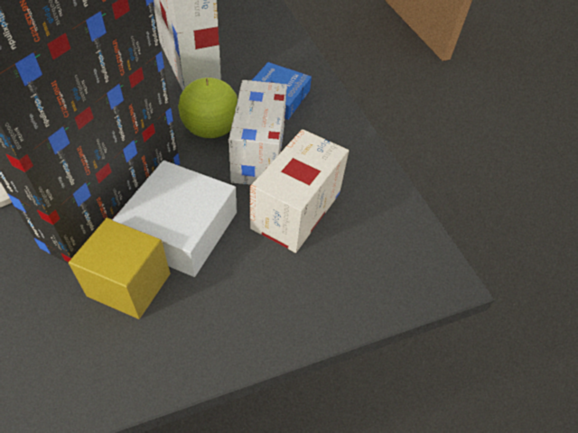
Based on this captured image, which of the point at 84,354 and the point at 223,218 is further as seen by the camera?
the point at 223,218

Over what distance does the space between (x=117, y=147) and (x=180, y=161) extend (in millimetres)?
144

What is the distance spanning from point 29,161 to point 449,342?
114.6 cm

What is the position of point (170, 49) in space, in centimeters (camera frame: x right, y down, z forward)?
(-18.7, -26.3, 75.3)

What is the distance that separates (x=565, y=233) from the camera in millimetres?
1538

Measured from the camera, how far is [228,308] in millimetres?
525

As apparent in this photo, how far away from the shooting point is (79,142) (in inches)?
18.30

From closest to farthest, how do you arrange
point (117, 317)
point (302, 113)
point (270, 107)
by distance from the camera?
point (117, 317), point (270, 107), point (302, 113)

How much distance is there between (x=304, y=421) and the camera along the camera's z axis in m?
1.130

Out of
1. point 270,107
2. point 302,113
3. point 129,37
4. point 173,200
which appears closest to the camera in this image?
point 129,37

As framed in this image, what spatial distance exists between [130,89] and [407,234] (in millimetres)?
366

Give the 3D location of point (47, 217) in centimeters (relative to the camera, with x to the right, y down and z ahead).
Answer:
(-23.9, 0.1, 47.3)

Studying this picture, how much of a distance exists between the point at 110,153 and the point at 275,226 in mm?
199

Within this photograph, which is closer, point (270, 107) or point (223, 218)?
point (223, 218)

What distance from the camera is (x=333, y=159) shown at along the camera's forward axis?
565 mm

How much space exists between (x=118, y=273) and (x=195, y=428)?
2.545ft

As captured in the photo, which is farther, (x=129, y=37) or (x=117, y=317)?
(x=117, y=317)

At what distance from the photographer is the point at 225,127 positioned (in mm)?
656

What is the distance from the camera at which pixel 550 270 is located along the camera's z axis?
56.86 inches

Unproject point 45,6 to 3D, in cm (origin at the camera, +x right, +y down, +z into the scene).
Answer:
(-18.8, -16.2, 37.1)

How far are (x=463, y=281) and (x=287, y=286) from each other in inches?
8.21

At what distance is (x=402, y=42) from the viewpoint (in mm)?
2177

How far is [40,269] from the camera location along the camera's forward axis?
541mm
